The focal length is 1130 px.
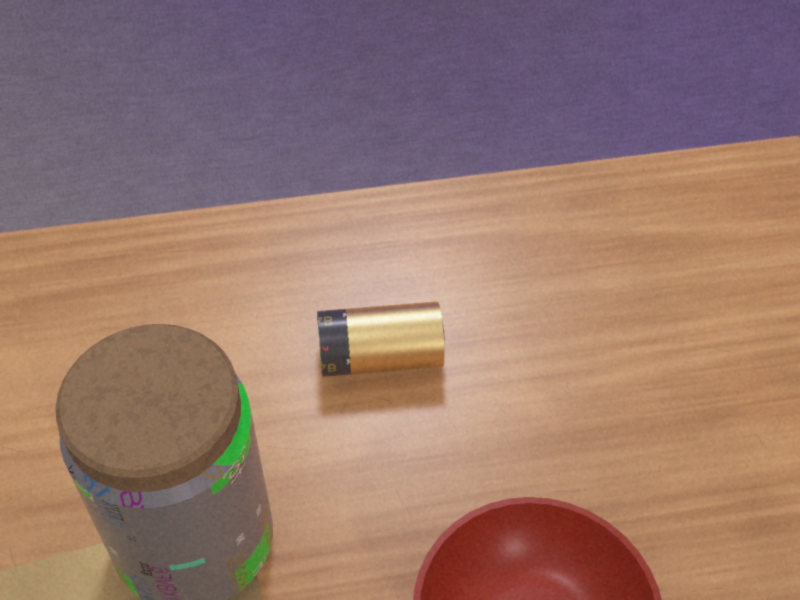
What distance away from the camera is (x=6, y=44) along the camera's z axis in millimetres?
2060

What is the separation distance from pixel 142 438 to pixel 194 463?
0.02 m

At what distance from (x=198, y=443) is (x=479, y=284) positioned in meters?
0.24

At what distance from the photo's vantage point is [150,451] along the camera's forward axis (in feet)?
1.32

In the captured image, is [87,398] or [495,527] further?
[495,527]

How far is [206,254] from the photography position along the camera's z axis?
2.027ft

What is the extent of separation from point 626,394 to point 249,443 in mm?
215

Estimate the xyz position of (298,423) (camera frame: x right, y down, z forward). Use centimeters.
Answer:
(-5.0, 6.1, 55.3)

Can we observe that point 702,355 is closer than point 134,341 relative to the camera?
No

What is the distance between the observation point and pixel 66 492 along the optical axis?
530 mm

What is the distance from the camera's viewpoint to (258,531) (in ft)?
1.57

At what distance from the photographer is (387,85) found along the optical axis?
2.00 meters

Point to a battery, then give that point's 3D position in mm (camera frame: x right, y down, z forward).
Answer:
[381, 338], at (-9, 19, 547)

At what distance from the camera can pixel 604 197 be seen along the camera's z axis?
644mm

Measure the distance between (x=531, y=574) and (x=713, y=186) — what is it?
0.27 metres

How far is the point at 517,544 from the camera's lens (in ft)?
1.65

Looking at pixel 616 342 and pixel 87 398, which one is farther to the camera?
pixel 616 342

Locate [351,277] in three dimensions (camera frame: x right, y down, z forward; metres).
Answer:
(-0.026, -0.012, 0.608)
